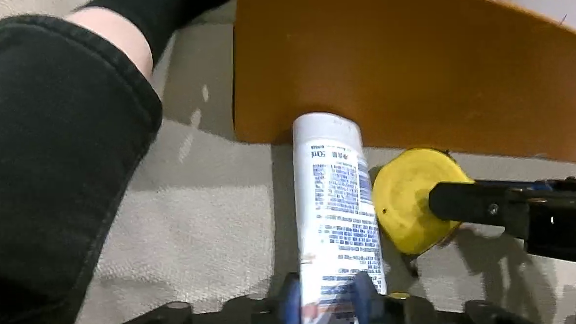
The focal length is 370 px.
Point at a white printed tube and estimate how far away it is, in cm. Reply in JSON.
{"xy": [334, 209], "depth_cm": 16.2}
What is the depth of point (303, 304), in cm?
13.5
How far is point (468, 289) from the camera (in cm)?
19.2
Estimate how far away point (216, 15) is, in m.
0.279
